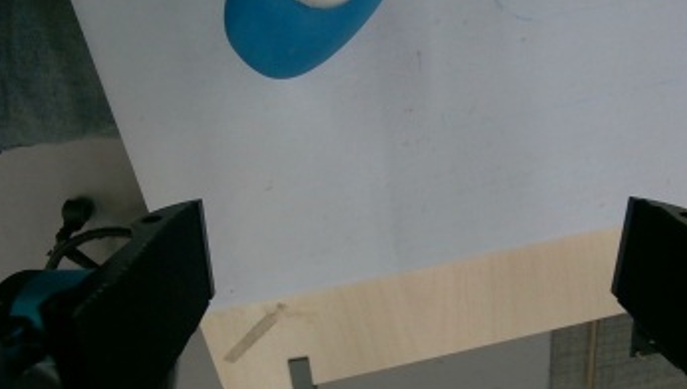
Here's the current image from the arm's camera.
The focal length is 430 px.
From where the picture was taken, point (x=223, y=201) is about 362mm away.
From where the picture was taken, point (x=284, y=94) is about 338mm away.
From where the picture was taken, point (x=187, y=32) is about 319mm away.
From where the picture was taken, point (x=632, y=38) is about 338mm away.
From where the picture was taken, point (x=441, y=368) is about 1272mm away.
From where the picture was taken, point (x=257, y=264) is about 382mm away.
